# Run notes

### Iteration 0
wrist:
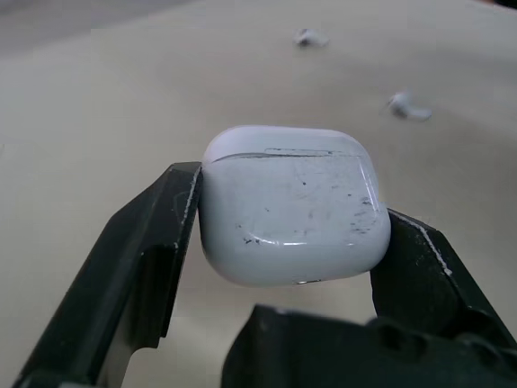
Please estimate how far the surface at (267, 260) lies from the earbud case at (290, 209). 0.014 meters
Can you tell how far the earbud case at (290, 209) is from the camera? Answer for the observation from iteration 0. 0.084 meters

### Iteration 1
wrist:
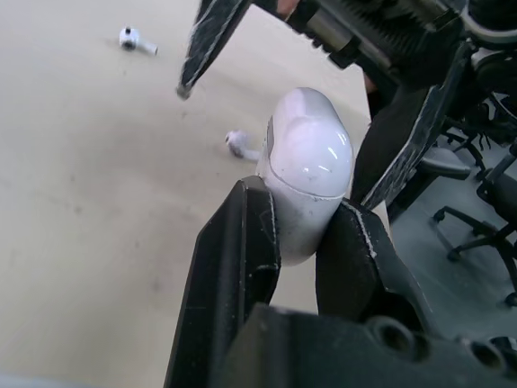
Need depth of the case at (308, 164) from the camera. 0.077 meters
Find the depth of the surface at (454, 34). 0.112 meters

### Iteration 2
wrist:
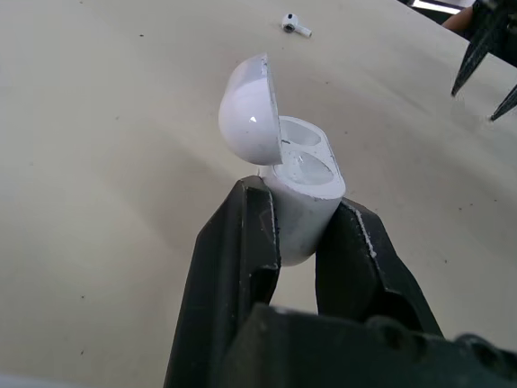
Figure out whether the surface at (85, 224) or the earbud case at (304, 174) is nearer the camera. the earbud case at (304, 174)
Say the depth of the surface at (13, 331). 0.095 meters
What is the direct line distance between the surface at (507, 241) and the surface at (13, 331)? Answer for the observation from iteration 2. 0.229 meters
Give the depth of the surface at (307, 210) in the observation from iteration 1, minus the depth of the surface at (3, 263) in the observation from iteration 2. -0.027 meters
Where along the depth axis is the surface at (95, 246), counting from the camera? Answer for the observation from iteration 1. 0.149 meters
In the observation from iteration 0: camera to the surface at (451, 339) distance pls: 0.067 meters
